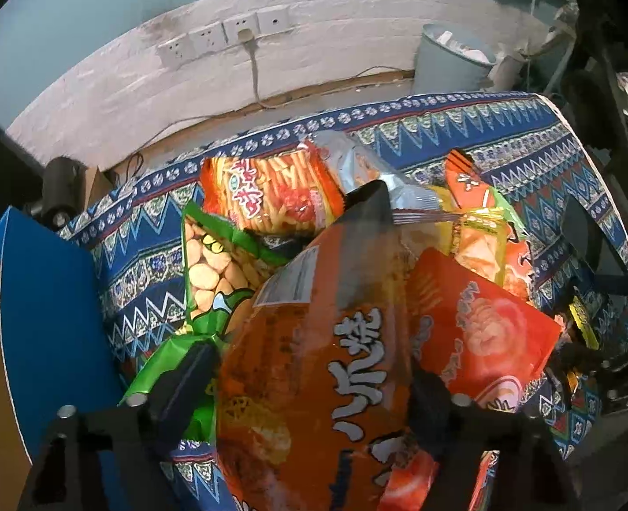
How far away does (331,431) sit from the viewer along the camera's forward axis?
0.226ft

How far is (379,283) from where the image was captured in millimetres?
80

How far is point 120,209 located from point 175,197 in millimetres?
68

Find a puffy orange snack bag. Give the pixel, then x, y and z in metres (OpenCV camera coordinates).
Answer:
(322, 310), at (0.003, 0.017, 0.082)

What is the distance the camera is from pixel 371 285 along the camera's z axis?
80 millimetres

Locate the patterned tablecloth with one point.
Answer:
(520, 151)

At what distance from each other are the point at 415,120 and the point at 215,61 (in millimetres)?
608

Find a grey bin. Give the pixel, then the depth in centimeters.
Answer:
(450, 63), 51.7 centimeters

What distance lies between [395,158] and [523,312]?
0.568 feet

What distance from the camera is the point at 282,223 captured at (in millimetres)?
169

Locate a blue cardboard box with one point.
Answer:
[44, 310]

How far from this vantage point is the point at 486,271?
0.140 m

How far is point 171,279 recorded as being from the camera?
0.176 metres

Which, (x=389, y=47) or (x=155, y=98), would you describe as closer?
(x=155, y=98)

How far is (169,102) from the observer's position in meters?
0.593

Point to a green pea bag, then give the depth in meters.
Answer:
[212,279], 0.125 meters

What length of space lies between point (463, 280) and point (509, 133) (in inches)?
10.53

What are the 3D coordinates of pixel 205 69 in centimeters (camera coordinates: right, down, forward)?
(-27.7, -50.2, 55.5)

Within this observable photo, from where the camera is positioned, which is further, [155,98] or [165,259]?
[155,98]

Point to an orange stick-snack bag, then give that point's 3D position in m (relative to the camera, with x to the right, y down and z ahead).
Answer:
(273,195), at (-0.025, -0.039, 0.170)

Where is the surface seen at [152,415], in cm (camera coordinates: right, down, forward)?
(-4.6, 4.6, 5.8)

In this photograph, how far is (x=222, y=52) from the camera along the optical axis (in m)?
0.529

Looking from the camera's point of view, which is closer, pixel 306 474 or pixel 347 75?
pixel 306 474
